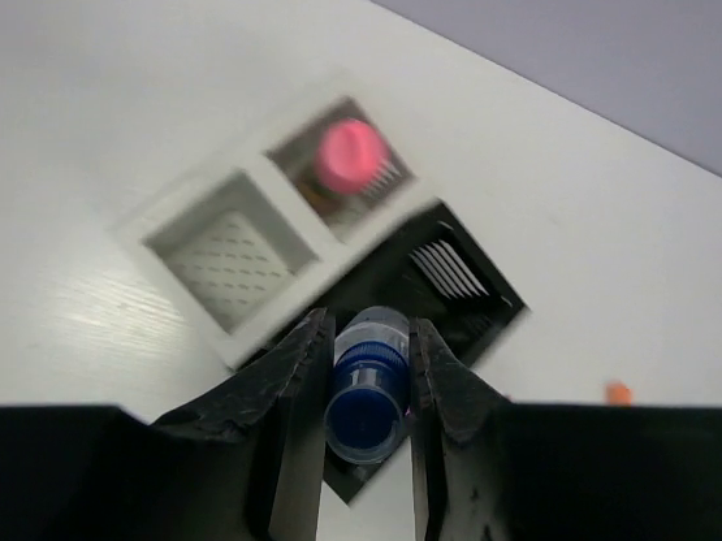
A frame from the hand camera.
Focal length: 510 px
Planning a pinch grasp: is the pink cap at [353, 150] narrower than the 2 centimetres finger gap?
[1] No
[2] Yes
1

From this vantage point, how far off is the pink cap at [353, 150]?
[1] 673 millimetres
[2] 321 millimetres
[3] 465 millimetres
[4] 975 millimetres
2

